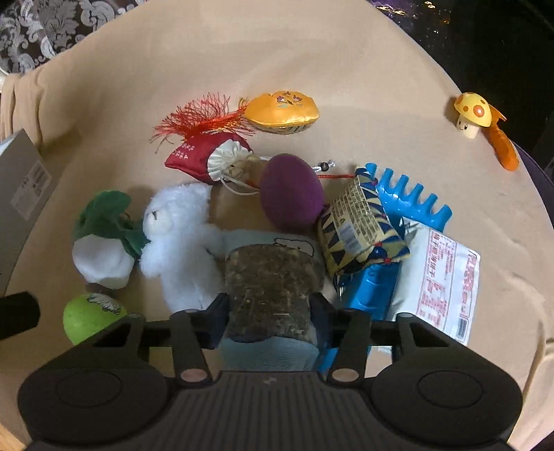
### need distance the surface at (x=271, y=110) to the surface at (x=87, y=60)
My estimate is 34.9cm.

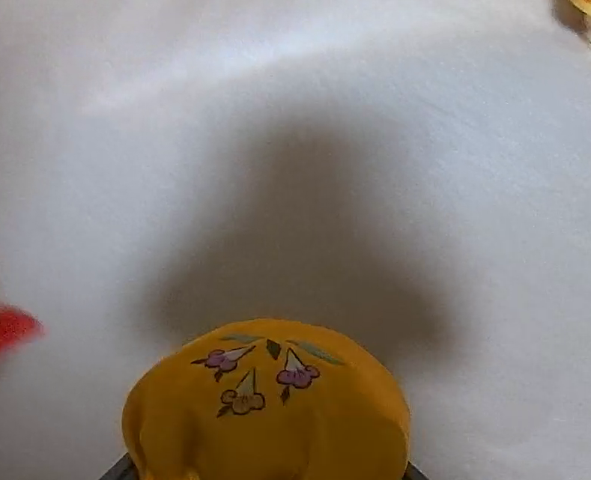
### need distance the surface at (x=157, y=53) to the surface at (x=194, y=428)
My estimate is 27.0cm.

